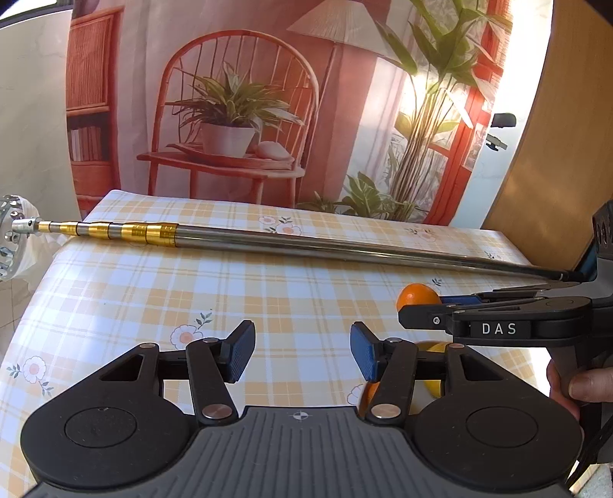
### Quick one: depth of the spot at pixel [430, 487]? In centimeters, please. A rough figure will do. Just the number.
4

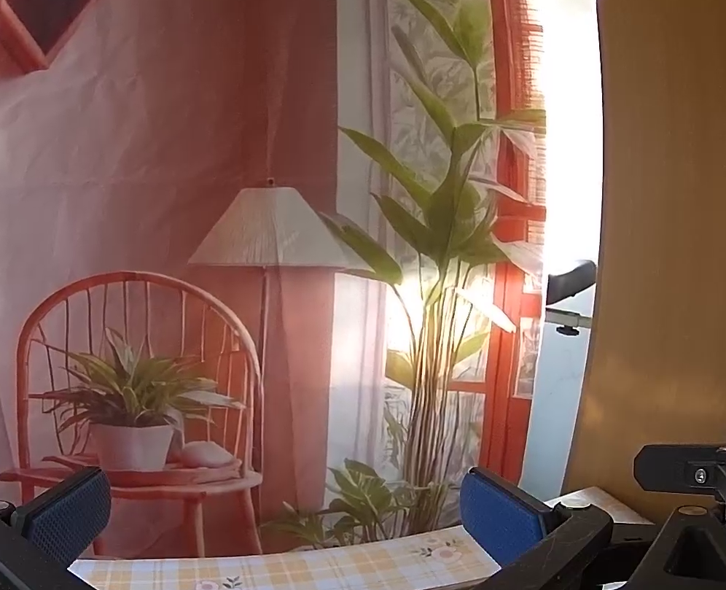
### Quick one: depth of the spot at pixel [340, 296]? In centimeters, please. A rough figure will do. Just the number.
86

